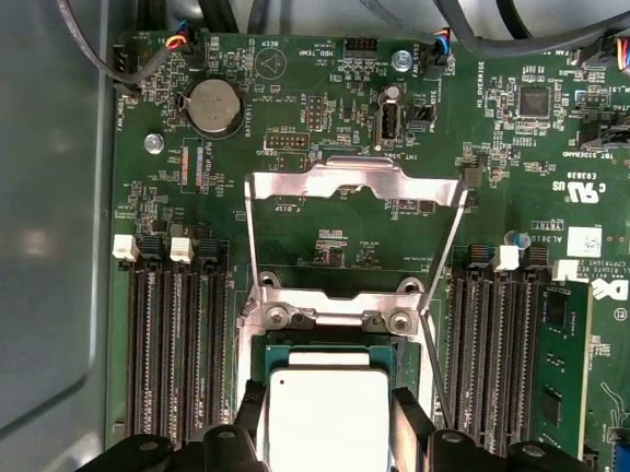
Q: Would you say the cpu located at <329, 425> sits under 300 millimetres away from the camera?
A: yes
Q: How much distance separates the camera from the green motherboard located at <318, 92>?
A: 172 millimetres
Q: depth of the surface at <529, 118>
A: 173 millimetres
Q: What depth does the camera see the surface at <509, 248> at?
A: 153 millimetres
